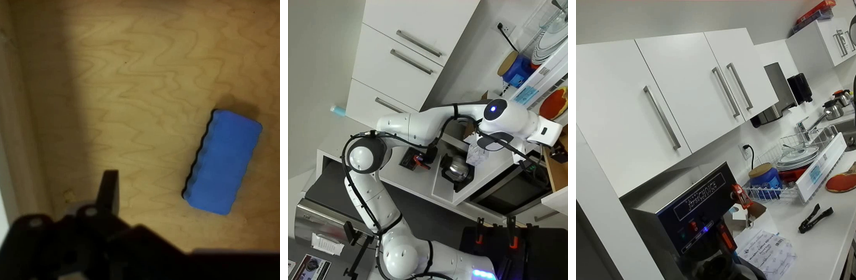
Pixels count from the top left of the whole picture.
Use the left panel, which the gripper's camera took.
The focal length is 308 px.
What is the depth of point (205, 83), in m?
0.328
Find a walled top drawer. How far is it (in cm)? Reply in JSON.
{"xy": [141, 79], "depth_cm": 31.1}
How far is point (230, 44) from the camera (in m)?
0.326
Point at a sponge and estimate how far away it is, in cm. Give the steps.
Position in the image: (222, 163)
Opposite edges: (203, 210), (239, 114)
Apparent span = √((239 − 203)² + (210 − 114)²) = 103 px
Actual span ≈ 10.7 cm
Distance = focal length × actual span ÷ apparent span = 308 × 10.7 ÷ 103 = 32.0 cm
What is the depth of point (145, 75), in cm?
31.1
